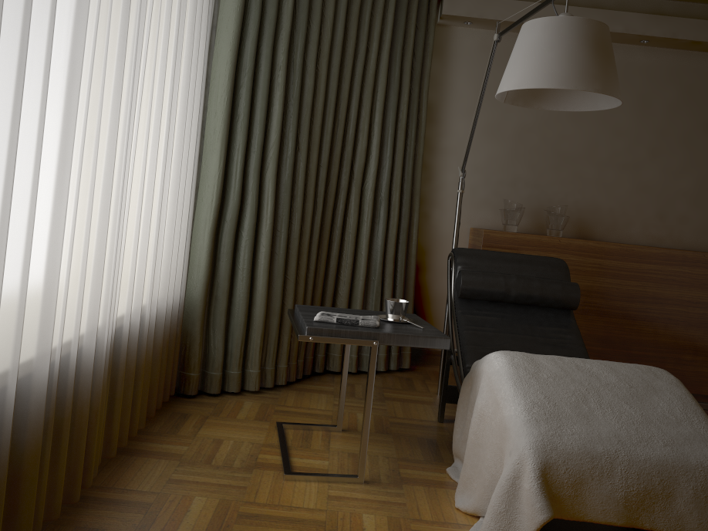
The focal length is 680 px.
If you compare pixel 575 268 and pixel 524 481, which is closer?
pixel 524 481

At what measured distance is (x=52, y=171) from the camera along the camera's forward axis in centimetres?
156

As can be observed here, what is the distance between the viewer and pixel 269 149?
3247 millimetres

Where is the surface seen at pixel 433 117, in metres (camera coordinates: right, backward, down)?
(0.51, -4.29, -0.94)

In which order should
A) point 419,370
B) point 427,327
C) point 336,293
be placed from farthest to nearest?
1. point 419,370
2. point 336,293
3. point 427,327

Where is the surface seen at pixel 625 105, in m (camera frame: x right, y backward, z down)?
(1.73, -4.30, -1.02)

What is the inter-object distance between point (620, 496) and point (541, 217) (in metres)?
2.71

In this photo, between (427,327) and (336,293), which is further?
(336,293)

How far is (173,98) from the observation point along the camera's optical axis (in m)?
2.50

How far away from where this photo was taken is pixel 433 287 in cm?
438

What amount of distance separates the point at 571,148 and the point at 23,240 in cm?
362

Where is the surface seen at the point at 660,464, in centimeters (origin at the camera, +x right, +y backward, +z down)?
(82, -189, 53)

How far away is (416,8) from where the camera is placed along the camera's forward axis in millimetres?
3890

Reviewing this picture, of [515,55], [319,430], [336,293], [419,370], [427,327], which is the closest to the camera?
[515,55]

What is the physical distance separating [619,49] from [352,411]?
113 inches

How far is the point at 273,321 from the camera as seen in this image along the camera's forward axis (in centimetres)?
339

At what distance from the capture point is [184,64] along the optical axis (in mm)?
2619

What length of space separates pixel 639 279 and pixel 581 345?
1.12 meters

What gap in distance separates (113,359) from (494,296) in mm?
1716

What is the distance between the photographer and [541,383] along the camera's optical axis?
2123 mm

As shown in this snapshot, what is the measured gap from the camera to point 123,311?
2258 millimetres

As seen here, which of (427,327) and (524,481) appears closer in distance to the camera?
(524,481)

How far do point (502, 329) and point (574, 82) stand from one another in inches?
48.9
